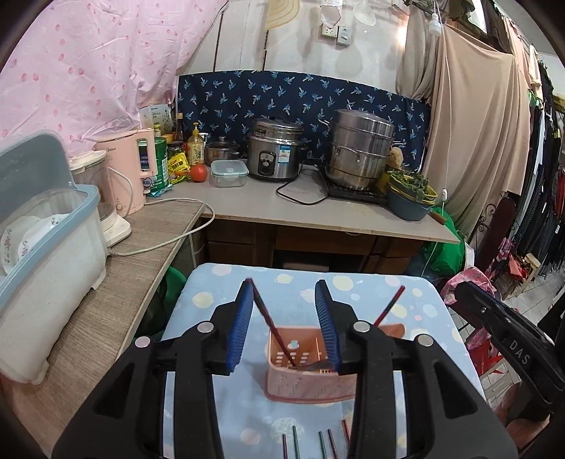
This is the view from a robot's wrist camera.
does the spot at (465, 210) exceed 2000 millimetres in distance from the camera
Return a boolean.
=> False
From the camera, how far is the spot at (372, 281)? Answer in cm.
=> It's about 52.9 centimetres away.
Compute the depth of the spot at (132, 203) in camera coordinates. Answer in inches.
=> That's 21.3 inches.
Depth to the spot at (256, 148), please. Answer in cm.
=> Looks like 86.7 centimetres.
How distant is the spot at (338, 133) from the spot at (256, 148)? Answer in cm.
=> Approximately 34.5 centimetres.
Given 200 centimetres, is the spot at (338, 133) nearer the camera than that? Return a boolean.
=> True
